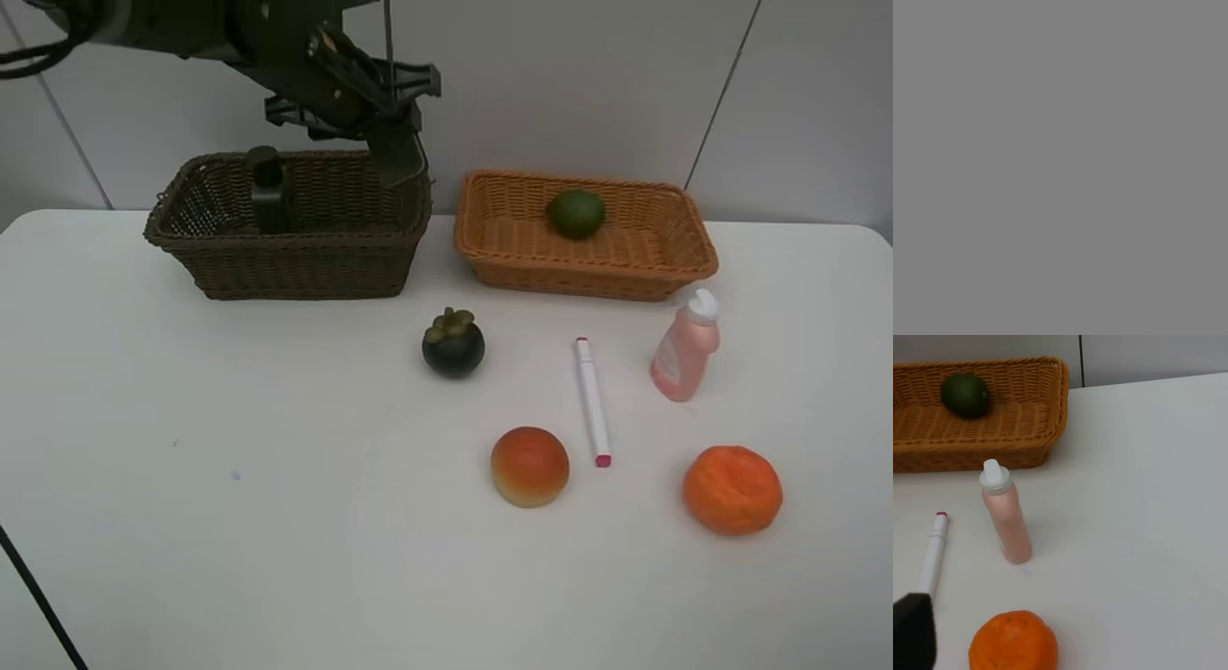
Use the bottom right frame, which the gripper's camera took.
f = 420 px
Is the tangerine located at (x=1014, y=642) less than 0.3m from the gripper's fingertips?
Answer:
Yes.
